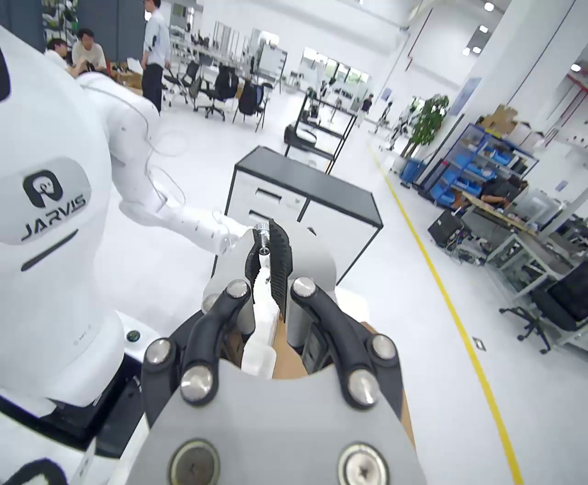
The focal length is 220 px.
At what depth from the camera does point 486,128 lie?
4326 millimetres

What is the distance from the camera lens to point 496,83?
4.05 meters

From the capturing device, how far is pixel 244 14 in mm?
5632

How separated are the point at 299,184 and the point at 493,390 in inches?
89.79

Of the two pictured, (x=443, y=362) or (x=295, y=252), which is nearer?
(x=295, y=252)

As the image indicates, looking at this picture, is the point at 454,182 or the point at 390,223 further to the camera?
the point at 454,182

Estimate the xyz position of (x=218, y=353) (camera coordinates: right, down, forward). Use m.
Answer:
(-0.020, 0.037, 0.067)

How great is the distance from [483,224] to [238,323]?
15.969 feet

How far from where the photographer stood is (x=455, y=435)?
1.27m

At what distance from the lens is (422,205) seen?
183.85 inches

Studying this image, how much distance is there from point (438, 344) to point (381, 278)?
2.515 feet

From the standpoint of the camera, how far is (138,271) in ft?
4.81

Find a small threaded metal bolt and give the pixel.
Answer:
(262, 229)

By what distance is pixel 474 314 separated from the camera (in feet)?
7.61

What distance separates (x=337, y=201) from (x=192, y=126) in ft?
12.56

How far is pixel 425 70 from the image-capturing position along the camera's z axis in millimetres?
5939

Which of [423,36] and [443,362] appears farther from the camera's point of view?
[423,36]

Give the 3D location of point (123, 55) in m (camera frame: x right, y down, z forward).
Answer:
(-2.805, -3.137, 3.659)
